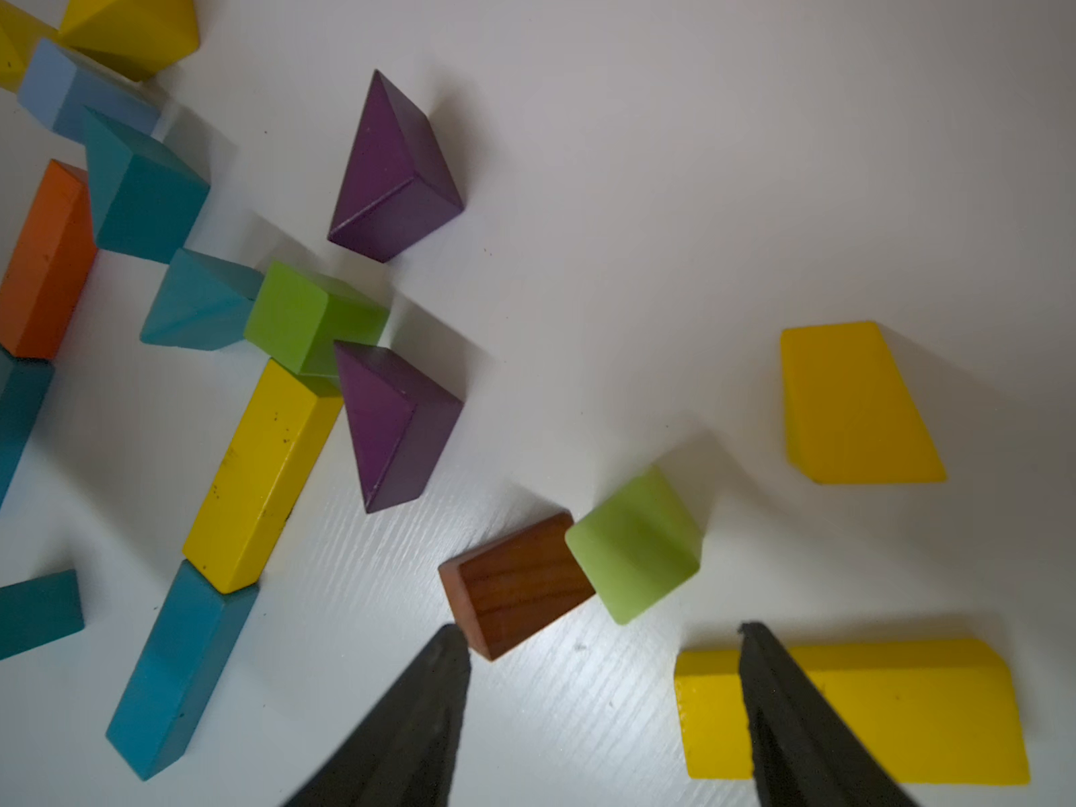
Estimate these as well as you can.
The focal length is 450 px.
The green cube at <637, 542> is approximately 3.5 centimeters in width.
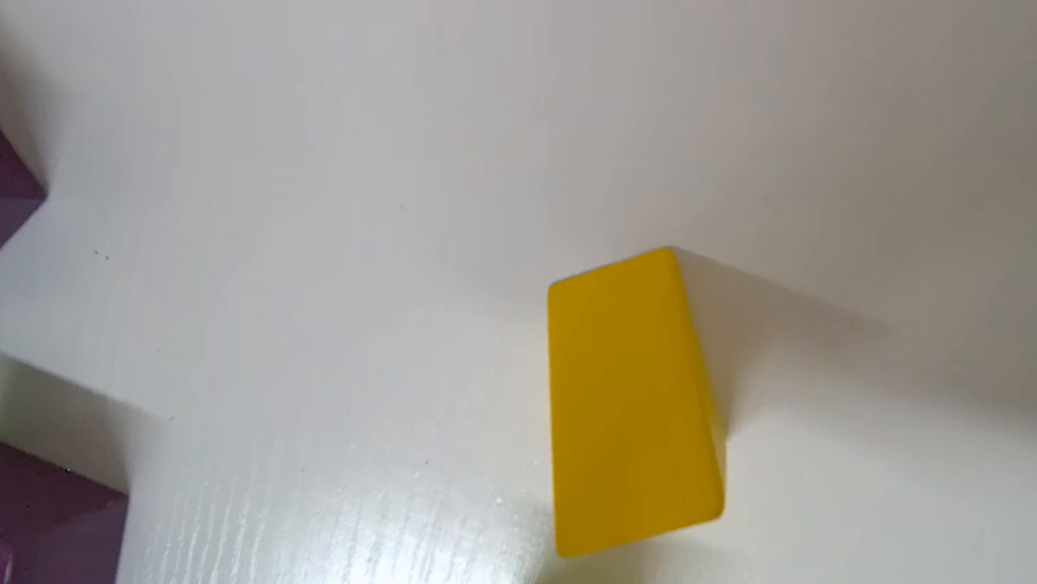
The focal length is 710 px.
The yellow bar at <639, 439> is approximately 3.0 centimeters in width.
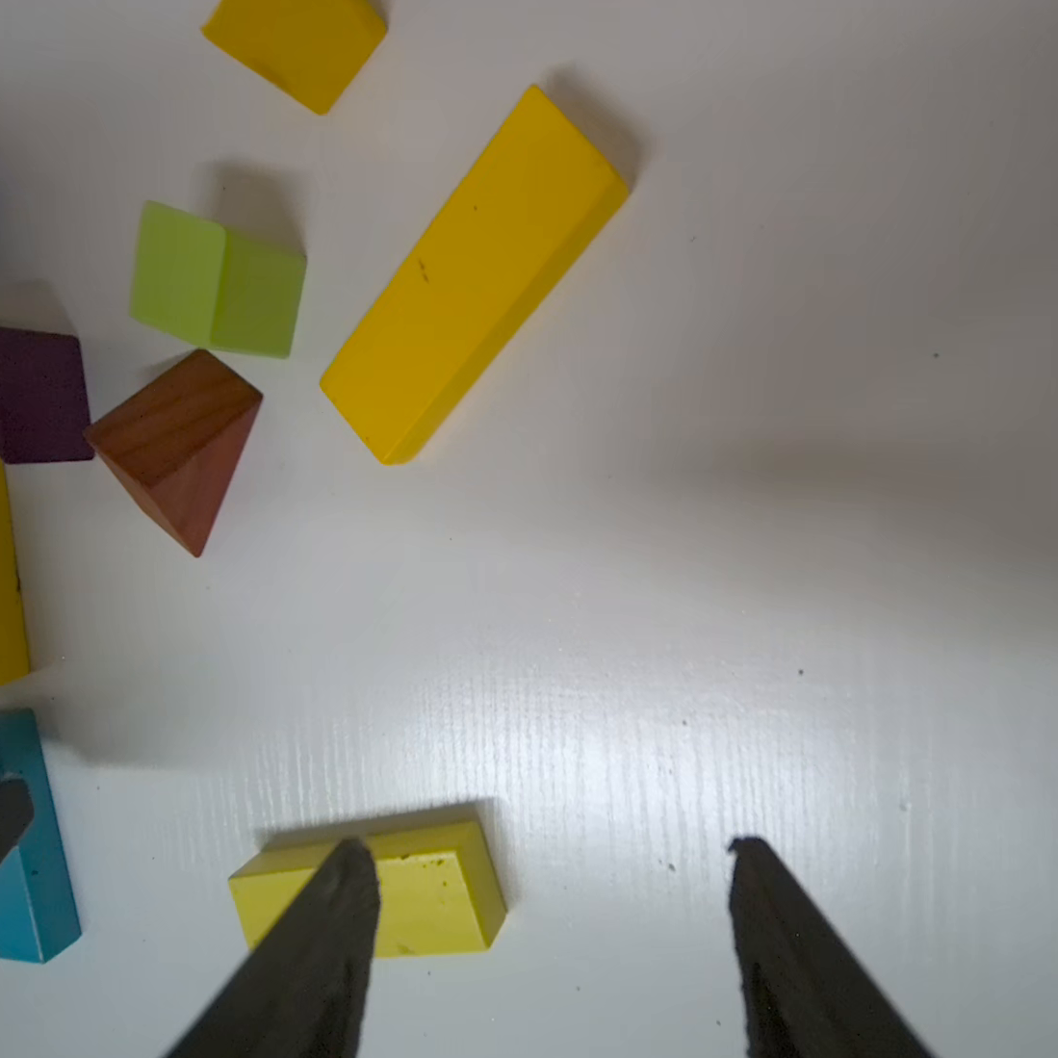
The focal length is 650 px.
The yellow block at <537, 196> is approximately 3.2 centimeters in width.
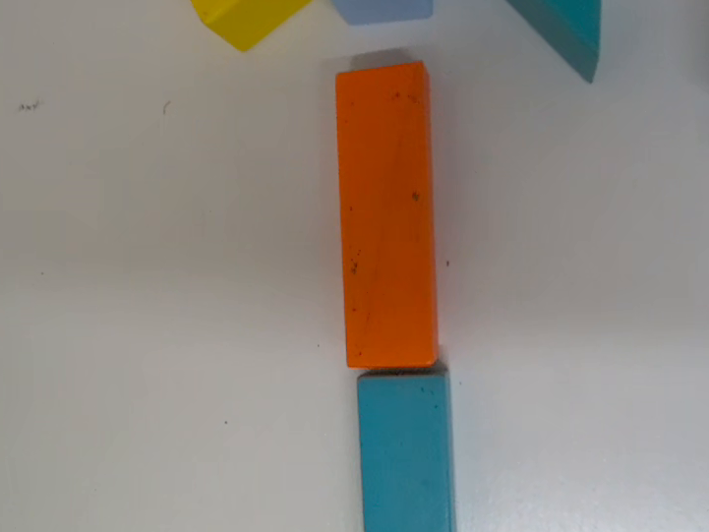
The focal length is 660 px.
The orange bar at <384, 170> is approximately 2.9 centimeters in width.
